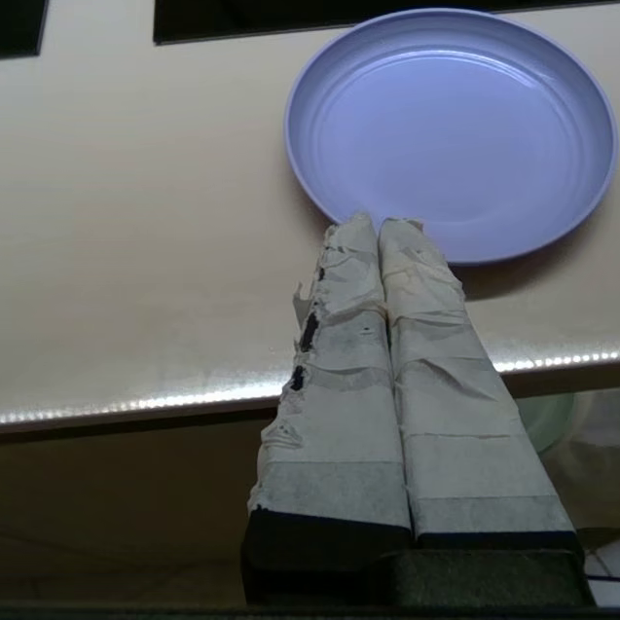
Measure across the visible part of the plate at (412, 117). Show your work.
Physical span ≈ 19.4 cm
Edges: (298, 76), (607, 189)
Span in pixels = √((607 − 298)² + (189 − 76)²) = 329 px
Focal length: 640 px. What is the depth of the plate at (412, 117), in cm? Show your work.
Distance from the camera = focal length × physical span ÷ span in pixels = 640 × 19.4 ÷ 329 = 37.7 cm
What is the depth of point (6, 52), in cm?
45.5
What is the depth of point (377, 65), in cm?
42.2
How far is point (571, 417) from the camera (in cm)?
73.5
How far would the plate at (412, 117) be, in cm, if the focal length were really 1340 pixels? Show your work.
Distance from the camera = focal length × physical span ÷ span in pixels = 1340 × 19.4 ÷ 329 = 79.0 cm
